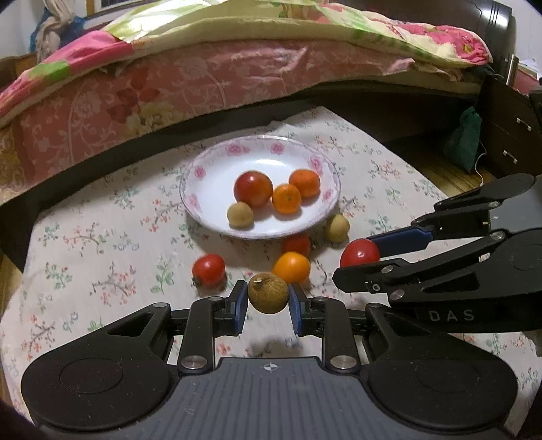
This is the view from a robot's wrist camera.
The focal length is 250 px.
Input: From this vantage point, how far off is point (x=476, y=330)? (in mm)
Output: It's roughly 67 mm from the lens.
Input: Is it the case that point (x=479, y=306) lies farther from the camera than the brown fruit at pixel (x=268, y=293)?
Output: No.
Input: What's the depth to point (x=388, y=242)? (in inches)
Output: Point (x=388, y=242) sits about 6.6 in away.
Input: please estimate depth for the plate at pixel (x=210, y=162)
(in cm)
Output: The depth is 31.2 cm.
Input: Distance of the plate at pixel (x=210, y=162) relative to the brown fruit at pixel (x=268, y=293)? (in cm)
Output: The distance is about 22.3 cm.
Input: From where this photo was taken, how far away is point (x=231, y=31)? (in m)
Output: Approximately 0.302 m.
